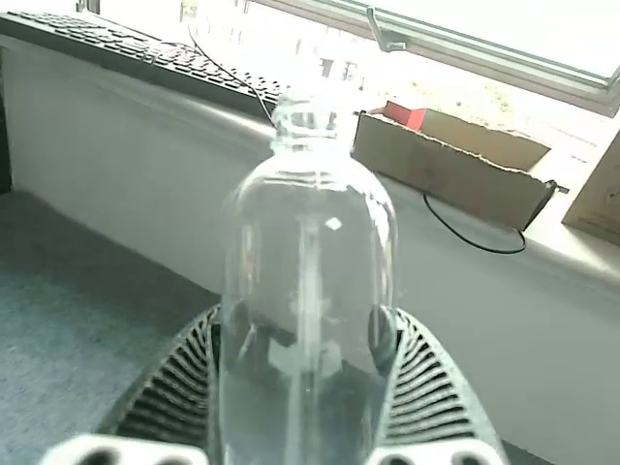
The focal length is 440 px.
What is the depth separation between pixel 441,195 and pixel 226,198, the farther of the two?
6.1 inches
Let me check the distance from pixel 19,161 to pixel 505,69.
35.4 inches
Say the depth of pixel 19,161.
29.2 inches
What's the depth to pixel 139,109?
23.1 inches
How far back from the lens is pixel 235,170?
21.9 inches
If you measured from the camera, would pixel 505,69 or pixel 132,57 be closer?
Pixel 132,57
